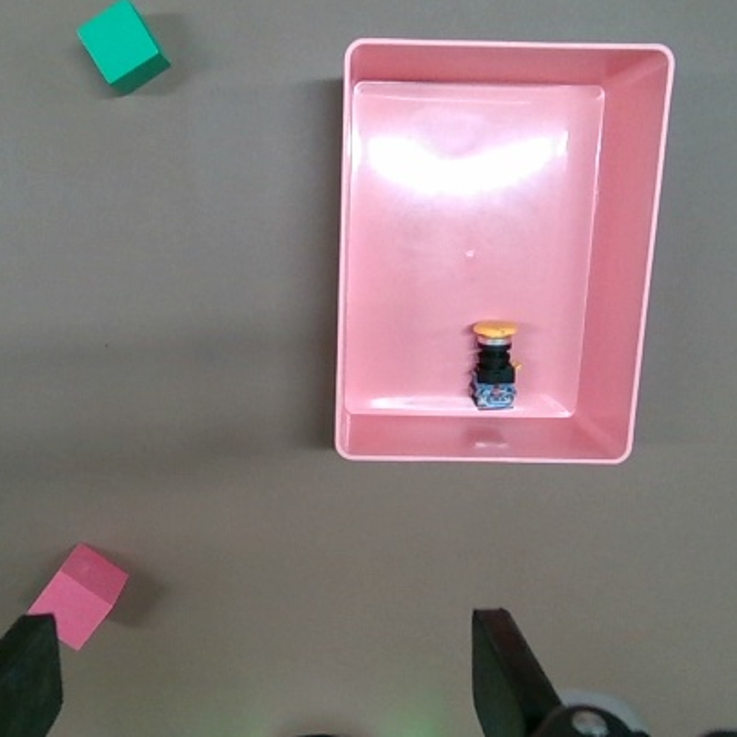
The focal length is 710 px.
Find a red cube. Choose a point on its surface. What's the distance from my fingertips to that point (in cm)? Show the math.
Where the fingertips would meet: pixel (266, 621), depth ≈ 16.4 cm
Red cube: pixel (77, 598), depth ≈ 64.2 cm
Ahead = object depth - fingertip depth = 64.2 - 16.4 = 47.8 cm
Right of the fingertips ≈ -20.6 cm
Down from the fingertips ≈ 15.3 cm
Straight-line distance = √(ahead² + right² + down²) = √(47.8² + (-20.6)² + 15.3²) = 54.3 cm
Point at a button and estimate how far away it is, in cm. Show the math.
Pixel: (494, 362)
Edges: (492, 324), (492, 409)
Size in the image = 409 - 324 = 85 px
Actual size ≈ 7.8 cm
Depth = focal length · actual size / size in the image = 710 · 7.8 / 85 = 65.2 cm
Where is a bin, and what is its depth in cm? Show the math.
Pixel: (647, 256)
Edges: (498, 461), (508, 44)
Size in the image = √((508 - 498)² + (461 - 44)²) = 417 px
Actual size ≈ 32.8 cm
Depth = focal length · actual size / size in the image = 710 · 32.8 / 417 = 55.8 cm
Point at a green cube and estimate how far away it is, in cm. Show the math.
Pixel: (122, 46)
Edges: (95, 64), (149, 31)
Size in the image = √((149 - 95)² + (64 - 31)²) = 63 px
Actual size ≈ 5.1 cm
Depth = focal length · actual size / size in the image = 710 · 5.1 / 63 = 57.5 cm
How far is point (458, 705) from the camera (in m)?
0.735
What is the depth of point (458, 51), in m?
0.529
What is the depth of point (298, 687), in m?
0.734
